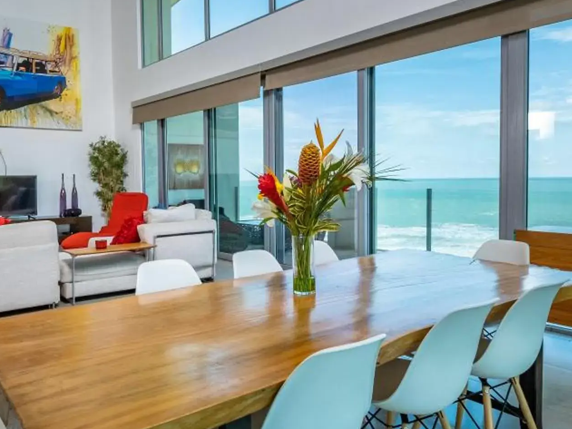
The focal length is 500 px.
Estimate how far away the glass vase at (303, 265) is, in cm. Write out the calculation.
Edge pixels: (303, 235), (304, 296)
Real span ≈ 22.9 cm
Span in the image = √((304 - 303)² + (296 - 235)²) = 61 px
Distance = focal length × real span / span in the image = 500 × 22.9 / 61 = 187.7 cm
